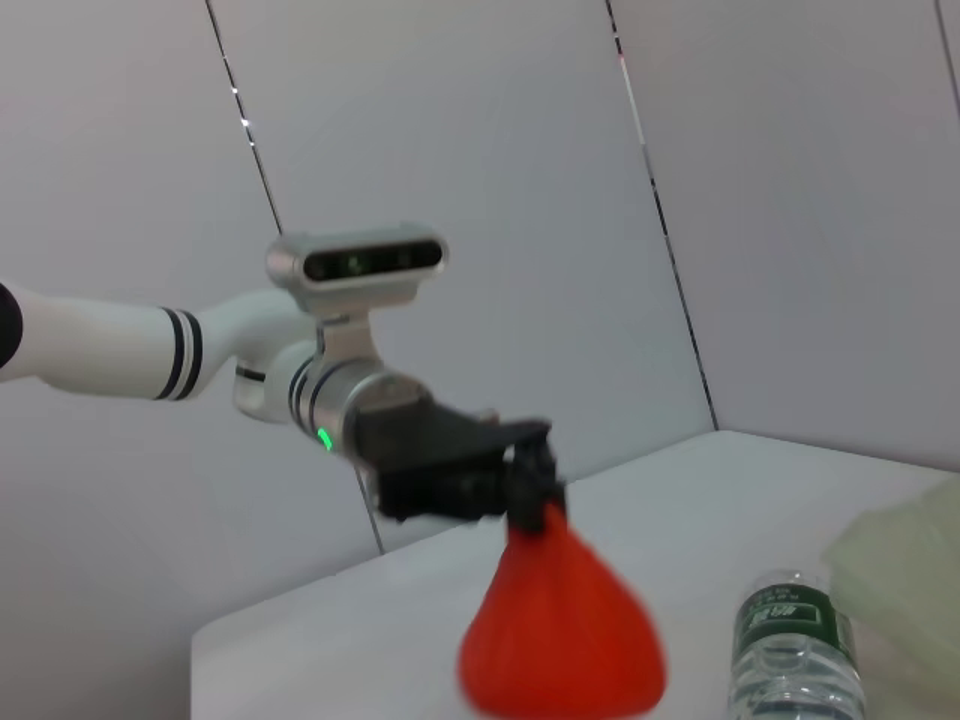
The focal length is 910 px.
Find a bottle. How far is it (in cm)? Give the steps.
Location: (795, 660)
Opposite edges: (734, 645), (852, 645)
Size in pixels = 852 - 734 = 118 px
Real size: about 5.3 cm
Depth = focal length * real size / size in pixels = 910 * 5.3 / 118 = 40.9 cm
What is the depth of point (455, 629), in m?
0.69
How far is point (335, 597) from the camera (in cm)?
84.0
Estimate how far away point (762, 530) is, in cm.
71.5
